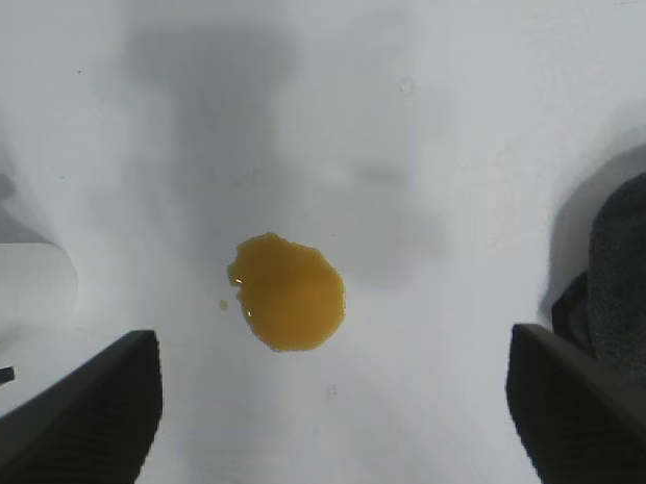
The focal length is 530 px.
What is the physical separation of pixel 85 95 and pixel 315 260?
164 millimetres

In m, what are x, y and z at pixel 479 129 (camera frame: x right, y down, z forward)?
(0.070, -0.050, 0.237)

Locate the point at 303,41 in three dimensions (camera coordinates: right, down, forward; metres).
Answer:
(-0.009, -0.099, 0.261)

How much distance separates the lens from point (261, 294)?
27.0cm

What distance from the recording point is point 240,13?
0.272 m

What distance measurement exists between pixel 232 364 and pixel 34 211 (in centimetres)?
15.0

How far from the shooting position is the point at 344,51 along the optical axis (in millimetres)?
255

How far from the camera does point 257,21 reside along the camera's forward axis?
0.269 meters

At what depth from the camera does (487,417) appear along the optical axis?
24.2 cm

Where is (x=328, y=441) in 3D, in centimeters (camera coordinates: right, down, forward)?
(0.3, 9.8, 26.5)

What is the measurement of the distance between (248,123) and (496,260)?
0.454ft

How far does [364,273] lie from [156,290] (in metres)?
0.116

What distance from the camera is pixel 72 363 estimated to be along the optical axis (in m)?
0.309

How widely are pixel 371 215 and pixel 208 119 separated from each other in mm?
101

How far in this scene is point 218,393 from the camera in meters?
0.282

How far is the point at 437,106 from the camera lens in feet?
0.795

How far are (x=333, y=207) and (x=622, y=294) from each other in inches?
4.99

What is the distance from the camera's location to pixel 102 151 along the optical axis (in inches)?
11.79
